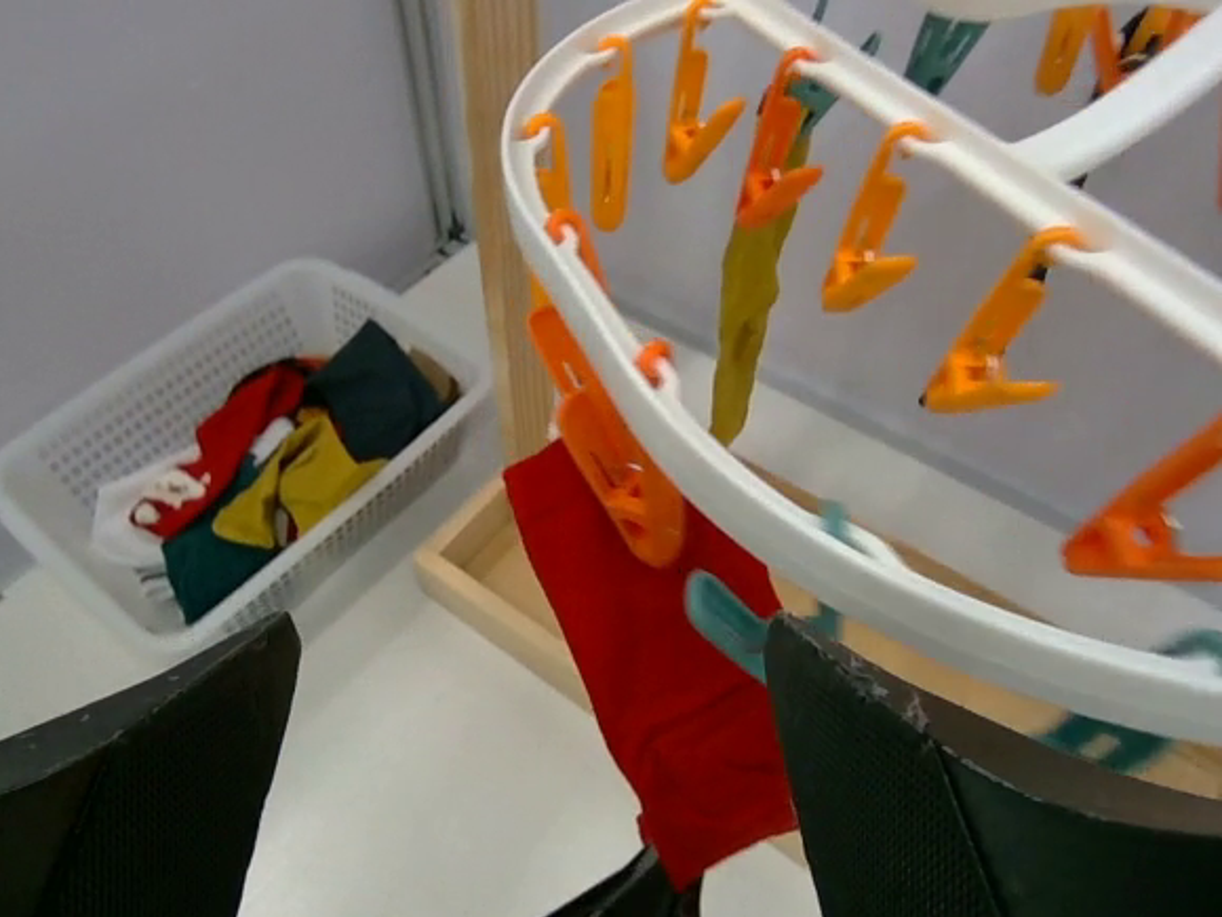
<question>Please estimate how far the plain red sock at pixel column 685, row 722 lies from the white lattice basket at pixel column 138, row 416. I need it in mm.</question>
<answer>622 millimetres</answer>
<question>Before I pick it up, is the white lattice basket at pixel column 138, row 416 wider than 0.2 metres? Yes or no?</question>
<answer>yes</answer>
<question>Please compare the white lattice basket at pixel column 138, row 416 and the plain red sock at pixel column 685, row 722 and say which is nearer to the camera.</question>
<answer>the plain red sock</answer>
